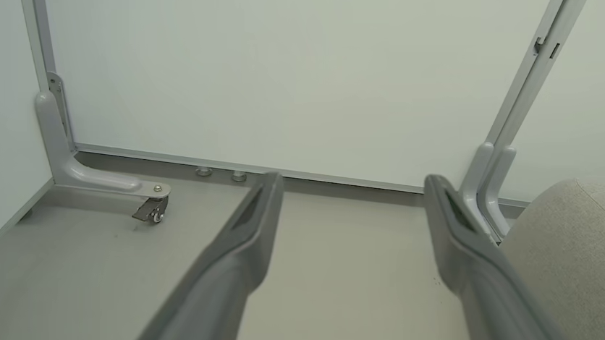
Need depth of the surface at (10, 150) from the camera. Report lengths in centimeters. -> Looks like 60.3 cm.
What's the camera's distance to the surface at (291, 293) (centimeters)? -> I'd estimate 68.3 cm.
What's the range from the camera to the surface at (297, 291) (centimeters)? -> Approximately 68.7 cm.
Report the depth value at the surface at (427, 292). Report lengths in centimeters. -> 71.9 cm.
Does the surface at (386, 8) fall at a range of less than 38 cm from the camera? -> No
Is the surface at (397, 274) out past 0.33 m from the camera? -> Yes
